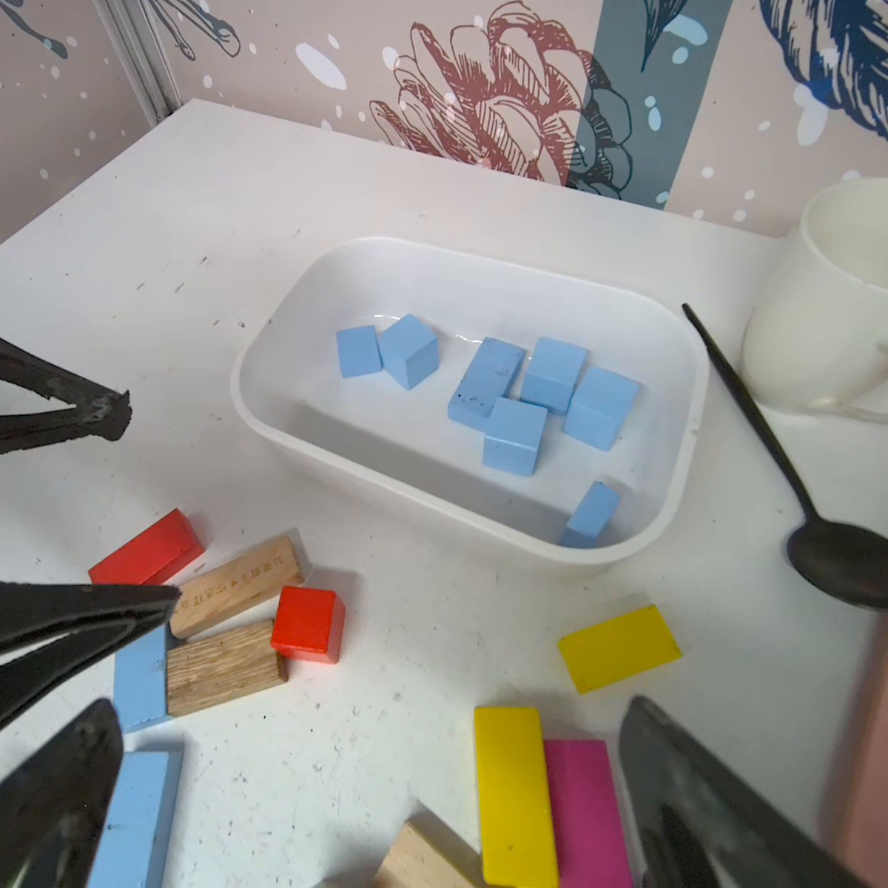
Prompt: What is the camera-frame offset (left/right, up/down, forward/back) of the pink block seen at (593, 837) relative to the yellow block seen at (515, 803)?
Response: 32 mm right, then 13 mm down, then 1 mm forward

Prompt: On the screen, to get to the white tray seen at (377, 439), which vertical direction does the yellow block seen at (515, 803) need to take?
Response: up

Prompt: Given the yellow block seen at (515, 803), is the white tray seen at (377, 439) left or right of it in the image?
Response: left

